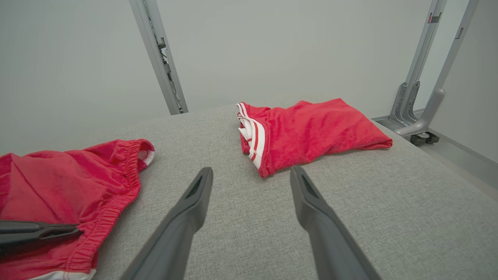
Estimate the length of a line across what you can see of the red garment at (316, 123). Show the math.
Actual size ≈ 19.8 cm
Edges: (241, 142), (362, 113)
Size in the image = √((362 - 241)² + (142 - 113)²) = 124 px
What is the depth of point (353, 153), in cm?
26.9
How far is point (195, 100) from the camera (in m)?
0.738
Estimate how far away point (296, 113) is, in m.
0.302
